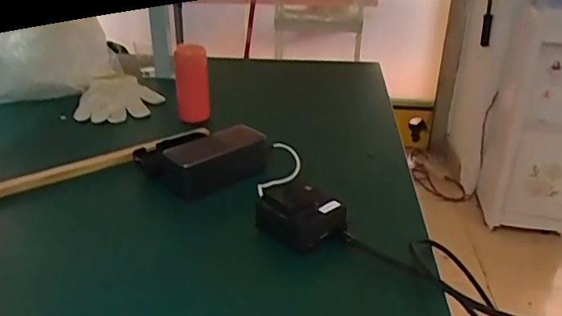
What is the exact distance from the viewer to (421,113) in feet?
7.07

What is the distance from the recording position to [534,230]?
1.69m

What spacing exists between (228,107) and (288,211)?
2.674 ft

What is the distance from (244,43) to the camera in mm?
2433

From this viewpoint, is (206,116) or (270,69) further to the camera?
(270,69)

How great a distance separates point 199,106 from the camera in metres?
0.84

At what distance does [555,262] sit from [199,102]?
125.9 centimetres

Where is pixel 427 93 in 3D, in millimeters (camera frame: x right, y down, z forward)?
(658, -290, 2324)

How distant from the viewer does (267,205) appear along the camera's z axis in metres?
0.55

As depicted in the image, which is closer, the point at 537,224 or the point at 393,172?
the point at 393,172

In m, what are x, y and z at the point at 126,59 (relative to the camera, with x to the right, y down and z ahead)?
(-0.313, -0.199, 1.043)

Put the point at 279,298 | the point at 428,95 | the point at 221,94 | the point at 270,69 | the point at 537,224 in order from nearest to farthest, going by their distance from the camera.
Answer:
the point at 279,298 < the point at 270,69 < the point at 221,94 < the point at 537,224 < the point at 428,95

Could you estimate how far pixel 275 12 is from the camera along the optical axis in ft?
7.08

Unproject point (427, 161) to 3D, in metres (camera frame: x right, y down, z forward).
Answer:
(0.617, 0.015, 2.167)

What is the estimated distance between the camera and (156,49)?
101.2cm

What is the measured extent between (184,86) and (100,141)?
0.16 m

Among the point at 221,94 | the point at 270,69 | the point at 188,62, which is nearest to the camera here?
the point at 188,62

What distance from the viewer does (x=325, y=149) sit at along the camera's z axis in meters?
1.24

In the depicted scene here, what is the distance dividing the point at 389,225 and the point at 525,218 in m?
0.60

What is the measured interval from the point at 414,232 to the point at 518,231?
523 millimetres

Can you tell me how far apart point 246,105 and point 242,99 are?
0.02m

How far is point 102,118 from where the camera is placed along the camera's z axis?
827 mm

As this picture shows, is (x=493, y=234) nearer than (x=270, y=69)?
No
